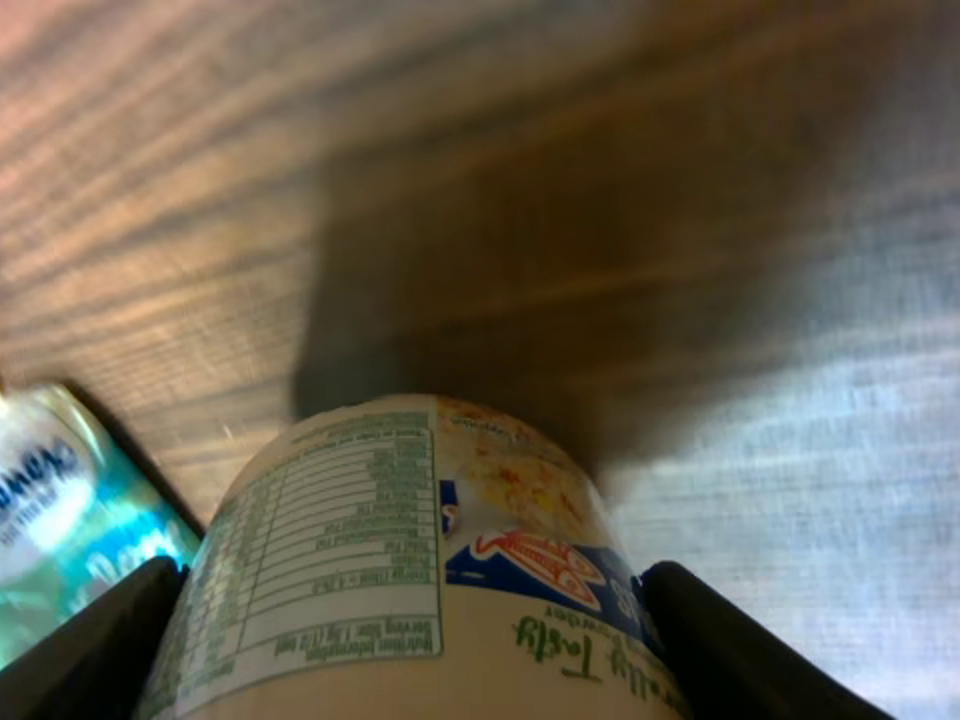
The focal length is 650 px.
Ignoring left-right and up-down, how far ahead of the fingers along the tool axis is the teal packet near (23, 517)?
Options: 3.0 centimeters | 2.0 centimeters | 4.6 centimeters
3.0 centimeters
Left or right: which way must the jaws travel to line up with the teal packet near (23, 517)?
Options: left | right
left
